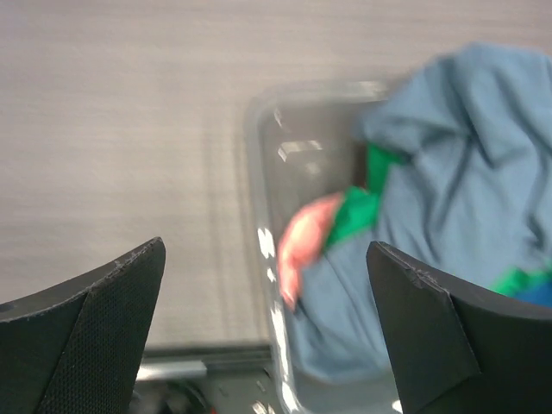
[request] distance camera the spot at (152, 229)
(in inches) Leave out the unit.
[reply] 14.4
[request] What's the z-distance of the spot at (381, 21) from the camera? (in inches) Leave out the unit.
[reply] 16.8
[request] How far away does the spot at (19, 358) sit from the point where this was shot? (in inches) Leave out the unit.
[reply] 2.5
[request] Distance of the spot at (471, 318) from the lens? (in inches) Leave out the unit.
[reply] 3.0
